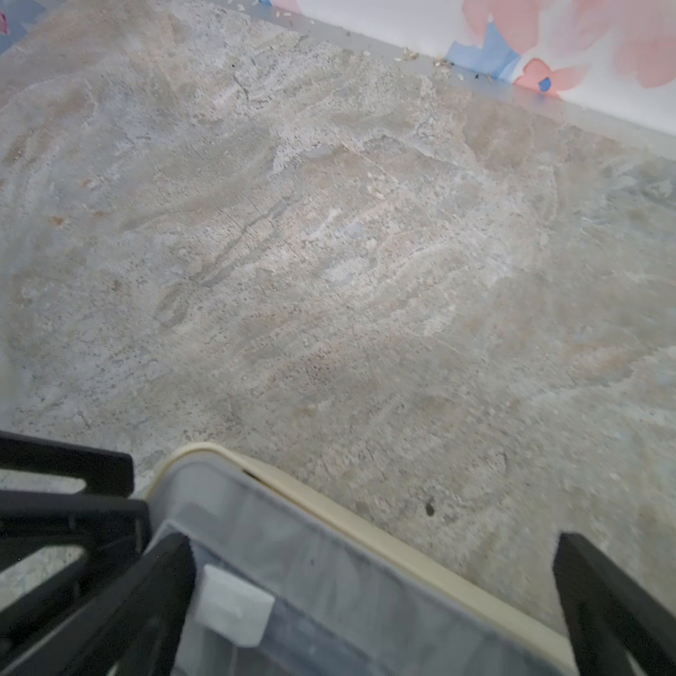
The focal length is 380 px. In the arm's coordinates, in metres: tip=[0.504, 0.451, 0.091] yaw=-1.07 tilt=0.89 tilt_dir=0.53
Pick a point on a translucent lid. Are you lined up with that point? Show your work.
Translucent lid: at (333, 561)
Going straight down, the gripper lands at: (385, 551)
Offset right in the picture ≈ -0.014 m
Offset up in the picture ≈ -0.003 m
Picture right, in the arm's axes = (cos(yaw), sin(yaw)) = (cos(-1.07), sin(-1.07)) = (0.480, -0.877)
Picture up, in the arm's axes = (-sin(yaw), cos(yaw)) = (0.877, 0.480)
Move = offset right × picture right + offset up × picture up = -0.014 × (0.480, -0.877) + (-0.003) × (0.877, 0.480) = (-0.009, 0.011) m
Target = tip + move = (0.504, 0.451) + (-0.009, 0.011) = (0.495, 0.462) m
Distance to move = √((-0.009)² + 0.011²) = 0.014 m
Lined up (within 0.02 m)? 0.014 < 0.02, so yes
